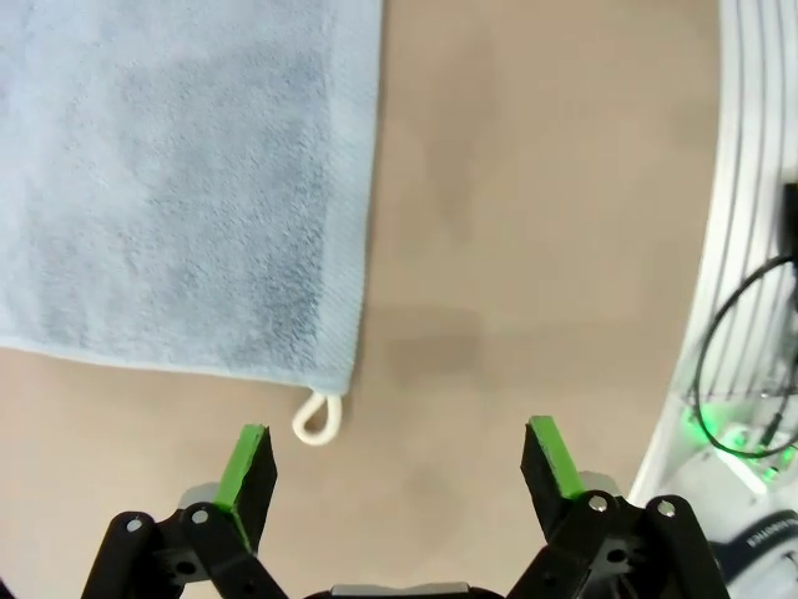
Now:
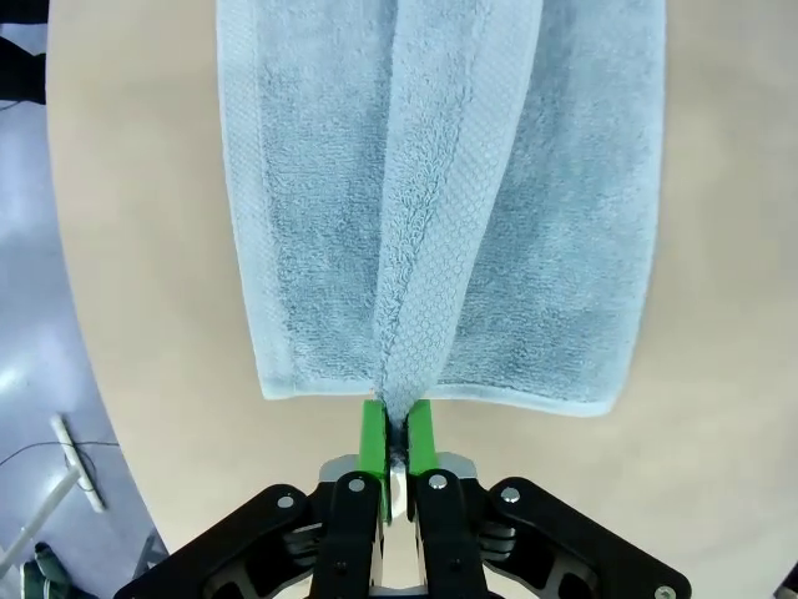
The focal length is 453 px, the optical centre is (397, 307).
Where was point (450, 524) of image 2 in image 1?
on the gripper
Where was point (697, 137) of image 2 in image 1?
[99, 74]
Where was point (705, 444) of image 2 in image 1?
[210, 425]
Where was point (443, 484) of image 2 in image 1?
on the gripper
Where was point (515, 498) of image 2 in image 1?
on the gripper
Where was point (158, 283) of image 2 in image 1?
out of view
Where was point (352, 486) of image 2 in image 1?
on the gripper
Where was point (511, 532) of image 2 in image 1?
on the gripper
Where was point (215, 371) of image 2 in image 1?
out of view
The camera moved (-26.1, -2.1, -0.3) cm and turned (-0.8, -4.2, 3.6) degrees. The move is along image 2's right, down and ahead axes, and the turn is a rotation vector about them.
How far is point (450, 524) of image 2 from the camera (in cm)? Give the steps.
Match in image 1: it moves with the camera, so can't triangulate
Depth by eye ≈ 8.9 cm
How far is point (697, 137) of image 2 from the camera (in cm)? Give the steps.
Match in image 1: (99, 74)
Lens distortion: too large to triangulate
Depth by eye ≈ 16.1 cm
